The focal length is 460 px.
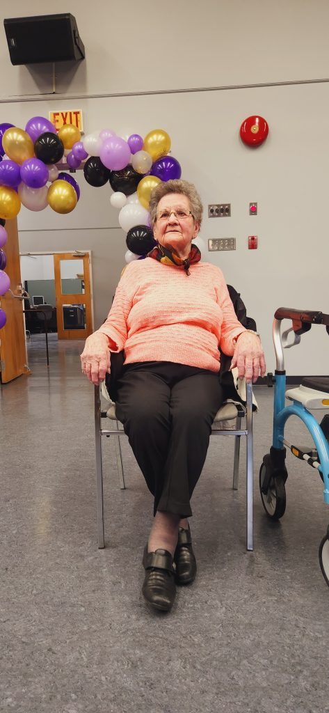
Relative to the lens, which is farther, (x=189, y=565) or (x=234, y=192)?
(x=234, y=192)

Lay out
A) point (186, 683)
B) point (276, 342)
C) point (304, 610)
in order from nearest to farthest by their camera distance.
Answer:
point (186, 683), point (304, 610), point (276, 342)

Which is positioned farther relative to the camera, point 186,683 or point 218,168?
point 218,168

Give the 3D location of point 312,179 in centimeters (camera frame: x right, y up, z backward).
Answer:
(121, 144, -374)

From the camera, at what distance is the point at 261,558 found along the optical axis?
1383mm

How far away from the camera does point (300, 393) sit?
1.39 m

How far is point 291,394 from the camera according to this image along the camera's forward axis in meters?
1.42

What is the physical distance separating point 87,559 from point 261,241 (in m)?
3.07

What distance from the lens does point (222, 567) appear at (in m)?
1.34

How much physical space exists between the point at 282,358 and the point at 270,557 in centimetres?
62

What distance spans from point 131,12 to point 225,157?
54.9 inches

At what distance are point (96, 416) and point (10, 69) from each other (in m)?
3.74

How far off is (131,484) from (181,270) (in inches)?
37.2

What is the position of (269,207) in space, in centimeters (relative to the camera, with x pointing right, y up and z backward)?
(86, 122, -377)

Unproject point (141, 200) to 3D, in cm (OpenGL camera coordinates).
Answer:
(-17, 113, -333)

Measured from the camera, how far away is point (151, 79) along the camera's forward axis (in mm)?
3730

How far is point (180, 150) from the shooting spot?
3.80 meters

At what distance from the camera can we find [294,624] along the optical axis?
109 centimetres

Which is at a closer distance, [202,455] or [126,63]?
[202,455]

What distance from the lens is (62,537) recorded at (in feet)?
5.02

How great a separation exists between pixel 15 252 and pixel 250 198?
97.3 inches

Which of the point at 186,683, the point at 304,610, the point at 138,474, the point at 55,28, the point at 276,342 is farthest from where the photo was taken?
the point at 55,28

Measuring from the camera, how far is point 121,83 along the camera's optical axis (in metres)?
3.76
